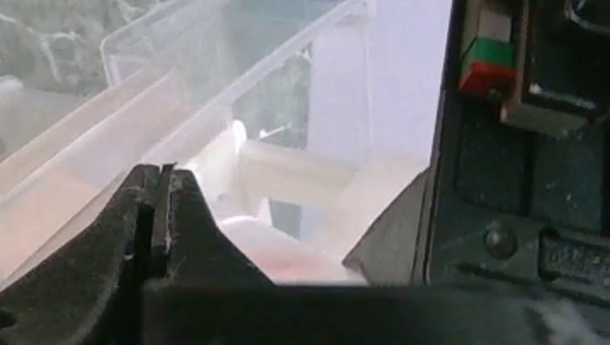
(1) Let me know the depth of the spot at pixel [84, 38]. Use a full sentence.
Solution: Measured from the camera, the spot at pixel [84, 38] is 40.3 cm away.
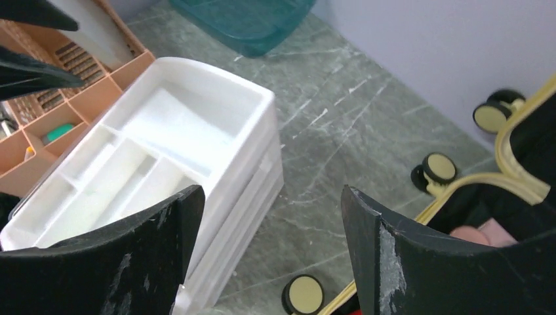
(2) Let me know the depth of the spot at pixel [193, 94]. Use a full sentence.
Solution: Measured from the camera, the spot at pixel [193, 94] is 33.7 cm away.
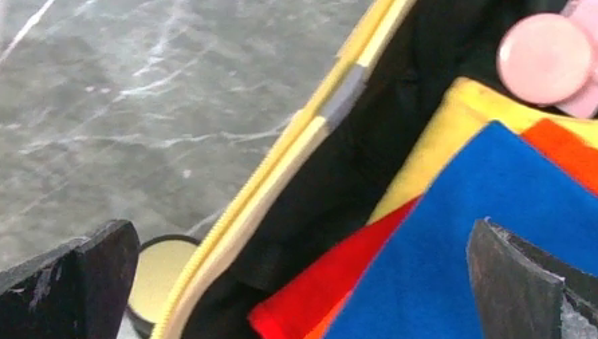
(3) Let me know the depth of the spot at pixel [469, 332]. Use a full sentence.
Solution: Measured from the camera, the spot at pixel [469, 332] is 25.4 cm away.
